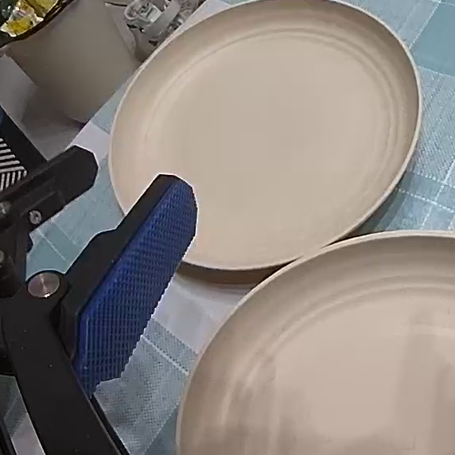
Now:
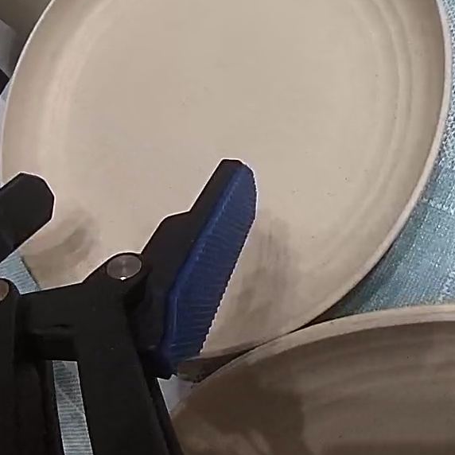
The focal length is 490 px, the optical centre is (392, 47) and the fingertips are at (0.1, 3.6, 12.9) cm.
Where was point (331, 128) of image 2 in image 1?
[346, 149]
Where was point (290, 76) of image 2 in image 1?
[320, 119]
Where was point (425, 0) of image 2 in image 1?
[409, 76]
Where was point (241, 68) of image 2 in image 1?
[285, 113]
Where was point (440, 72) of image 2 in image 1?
[415, 117]
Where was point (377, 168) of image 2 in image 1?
[373, 172]
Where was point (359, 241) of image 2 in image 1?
[354, 214]
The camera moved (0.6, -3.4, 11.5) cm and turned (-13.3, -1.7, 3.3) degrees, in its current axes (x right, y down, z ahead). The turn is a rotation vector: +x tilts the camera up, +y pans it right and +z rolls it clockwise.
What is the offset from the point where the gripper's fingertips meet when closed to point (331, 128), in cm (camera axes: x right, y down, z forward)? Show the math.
Match in image 1: (346, 149)
Lens distortion: small
Without the rotation = (346, 149) rotated by (13.3, 1.7, -3.3) degrees = (364, 36)
Disparity in y = 36 - 128 = -92 px
Pixels from centre = 36 - 47 = -11 px
Depth = (focal length × move down - pixels from centre × move ahead) / disparity = (490 × (-3.4) - (-11) × 11.5) / (-92) = (-1666 - (-126.5)) / (-92) = -1539.5 / (-92) = 16.7 cm
Right of the camera = (x - centre x) × depth / focal length = (331 - 392) × 16.7 / 490 = -2.1 cm
Down from the camera = (y - centre y) × depth / focal length = (128 - 47) × 16.7 / 490 = 2.8 cm
Offset = (right, down, depth) - fingertips = (-2.1, 2.8, 16.7) - (0.1, 3.6, 12.9) = (-2.2, -0.8, 3.8) cm
Between the fingers? no
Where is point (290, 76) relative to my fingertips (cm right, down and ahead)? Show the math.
Match in image 1: (320, 119)
Lens distortion: small
Without the rotation = (320, 119) rotated by (13.3, 1.7, -3.3) degrees = (336, 8)
Disparity in y = 8 - 76 = -68 px
Pixels from centre = 8 - 47 = -39 px
Depth = (focal length × move down - pixels from centre × move ahead) / disparity = (490 × (-3.4) - (-39) × 11.5) / (-68) = (-1666 - (-448.5)) / (-68) = -1217.5 / (-68) = 17.9 cm
Right of the camera = (x - centre x) × depth / focal length = (290 - 392) × 17.9 / 490 = -3.7 cm
Down from the camera = (y - centre y) × depth / focal length = (76 - 47) × 17.9 / 490 = 1.1 cm
Offset = (right, down, depth) - fingertips = (-3.7, 1.1, 17.9) - (0.1, 3.6, 12.9) = (-3.8, -2.5, 5.0) cm
Between the fingers? no
